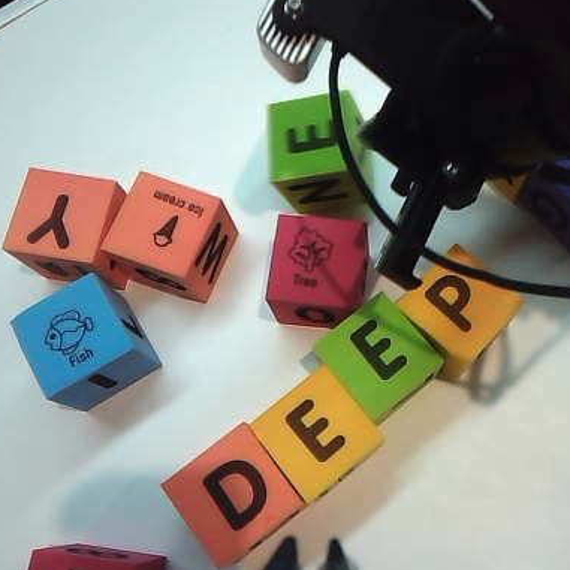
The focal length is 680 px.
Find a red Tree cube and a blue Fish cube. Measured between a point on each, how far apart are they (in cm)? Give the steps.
Red Tree cube: pixel (320, 270), depth ≈ 36.9 cm
Blue Fish cube: pixel (84, 341), depth ≈ 35.8 cm
Difference in the image plane ≈ 12.9 cm
Depth difference = 36.9 - 35.8 = 1.1 cm
Straight-line distance = √(difference in the image plane² + depth difference²) = √(12.9² + 1.1²) = 12.9 cm
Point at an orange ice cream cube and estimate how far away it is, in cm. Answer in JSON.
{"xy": [172, 232], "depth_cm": 37.6}
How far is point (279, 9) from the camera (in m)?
0.264
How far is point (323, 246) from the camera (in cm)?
37.3
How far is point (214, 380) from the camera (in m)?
0.403
